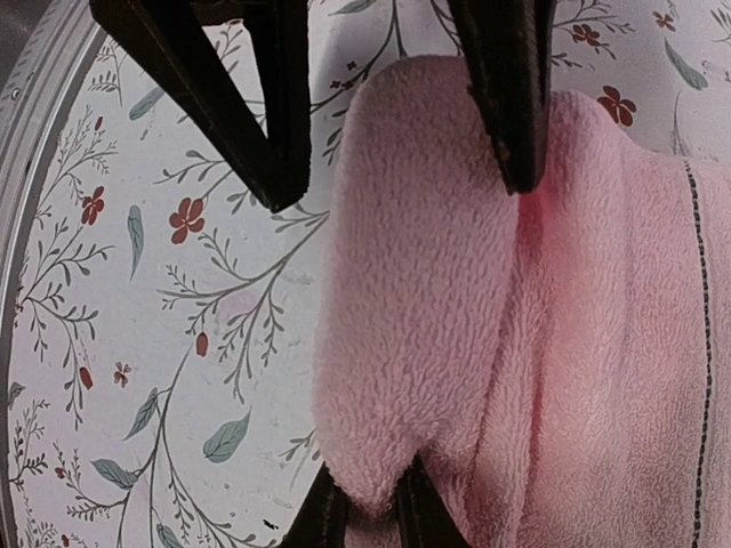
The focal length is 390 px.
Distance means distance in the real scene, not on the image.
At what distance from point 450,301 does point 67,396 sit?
0.177 metres

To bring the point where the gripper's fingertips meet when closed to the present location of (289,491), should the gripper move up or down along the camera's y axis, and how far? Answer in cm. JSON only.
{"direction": "down", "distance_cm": 2.1}

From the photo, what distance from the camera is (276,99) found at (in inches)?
3.94

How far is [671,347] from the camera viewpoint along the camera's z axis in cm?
8.8

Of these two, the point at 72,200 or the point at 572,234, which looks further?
the point at 72,200

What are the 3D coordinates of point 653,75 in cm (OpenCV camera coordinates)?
(11.5, -7.9, 11.3)

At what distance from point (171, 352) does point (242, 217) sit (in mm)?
57

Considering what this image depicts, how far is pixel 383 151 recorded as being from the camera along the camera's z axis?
77 millimetres

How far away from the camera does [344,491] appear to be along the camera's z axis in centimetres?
7.1

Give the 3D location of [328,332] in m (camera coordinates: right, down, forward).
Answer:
(-0.008, 0.012, 0.078)

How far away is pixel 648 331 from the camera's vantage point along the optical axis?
9.1cm

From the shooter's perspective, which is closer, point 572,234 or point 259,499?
point 572,234

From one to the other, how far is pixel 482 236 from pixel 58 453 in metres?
0.210

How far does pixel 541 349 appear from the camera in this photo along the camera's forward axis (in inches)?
3.66

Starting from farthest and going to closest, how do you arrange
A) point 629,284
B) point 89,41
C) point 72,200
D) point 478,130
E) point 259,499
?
point 89,41 > point 72,200 > point 259,499 > point 629,284 > point 478,130

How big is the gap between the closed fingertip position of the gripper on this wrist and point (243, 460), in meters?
0.053

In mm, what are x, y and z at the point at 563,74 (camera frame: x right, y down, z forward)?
(73, -74, 120)

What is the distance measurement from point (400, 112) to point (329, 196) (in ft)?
0.186

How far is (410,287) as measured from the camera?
0.246 ft

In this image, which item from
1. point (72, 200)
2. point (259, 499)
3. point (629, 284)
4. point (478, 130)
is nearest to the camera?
point (478, 130)

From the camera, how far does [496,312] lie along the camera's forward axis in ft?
0.260

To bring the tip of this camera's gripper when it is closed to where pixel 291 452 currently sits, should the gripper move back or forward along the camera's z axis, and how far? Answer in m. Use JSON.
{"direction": "forward", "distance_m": 0.024}

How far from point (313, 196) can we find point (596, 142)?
9.1 cm

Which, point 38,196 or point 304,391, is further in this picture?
point 38,196

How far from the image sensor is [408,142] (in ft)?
0.248

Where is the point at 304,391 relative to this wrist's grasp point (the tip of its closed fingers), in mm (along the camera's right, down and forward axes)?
(-21, -14, 27)

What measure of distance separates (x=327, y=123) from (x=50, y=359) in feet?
0.561
